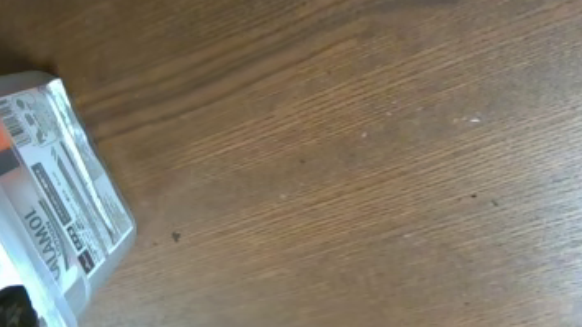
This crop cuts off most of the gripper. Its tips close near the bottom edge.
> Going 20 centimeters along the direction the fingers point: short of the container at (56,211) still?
no
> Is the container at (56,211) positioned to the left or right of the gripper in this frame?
left
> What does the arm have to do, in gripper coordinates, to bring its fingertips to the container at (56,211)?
10.6 centimeters left, then 6.5 centimeters down, then 12.8 centimeters forward
